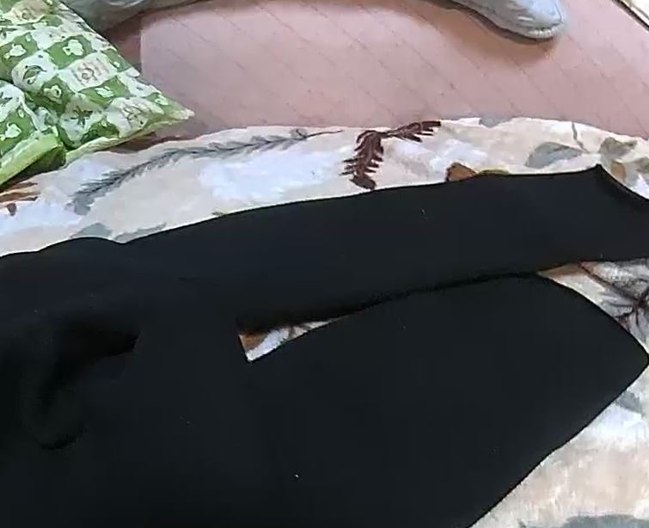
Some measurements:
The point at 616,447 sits 187 mm from the camera.
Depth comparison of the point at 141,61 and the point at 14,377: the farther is the point at 141,61.
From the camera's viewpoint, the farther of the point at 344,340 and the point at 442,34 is the point at 442,34.
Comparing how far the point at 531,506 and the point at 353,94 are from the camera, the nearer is the point at 531,506.
